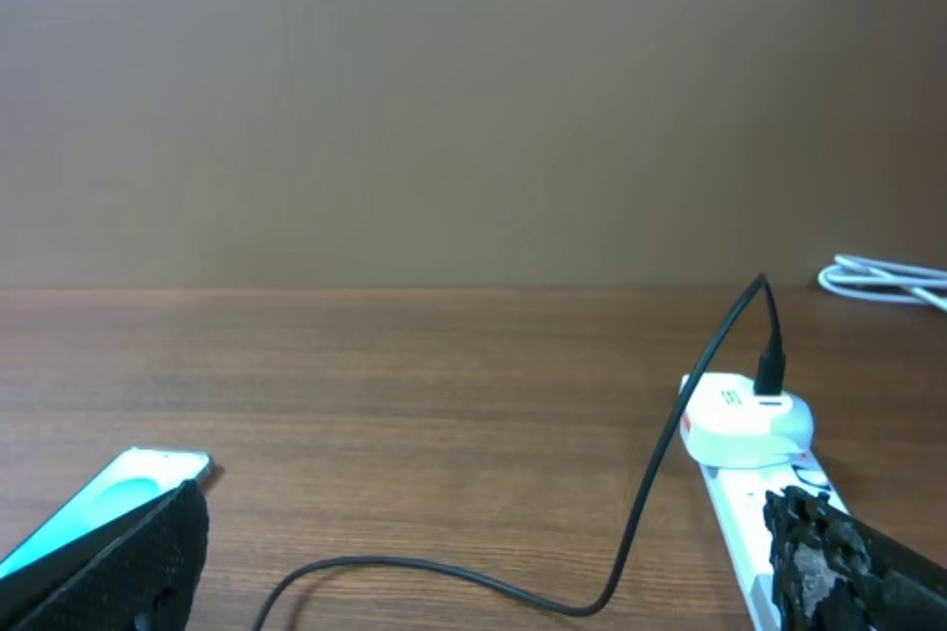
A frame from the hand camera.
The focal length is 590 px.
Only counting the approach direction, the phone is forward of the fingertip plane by twenty-two centimetres.
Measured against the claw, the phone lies left.
